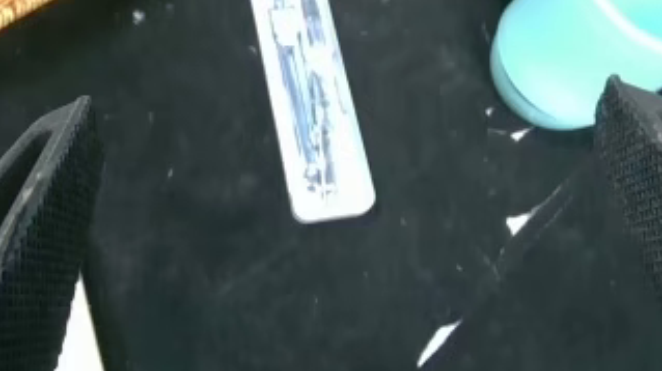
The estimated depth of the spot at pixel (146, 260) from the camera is 275mm.
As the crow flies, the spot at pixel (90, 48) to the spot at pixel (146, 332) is 130mm.
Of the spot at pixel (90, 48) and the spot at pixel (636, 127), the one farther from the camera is the spot at pixel (90, 48).
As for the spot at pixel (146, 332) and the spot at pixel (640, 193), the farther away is the spot at pixel (146, 332).
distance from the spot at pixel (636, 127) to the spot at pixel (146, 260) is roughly 210mm
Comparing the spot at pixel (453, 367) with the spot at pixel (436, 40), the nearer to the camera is the spot at pixel (453, 367).
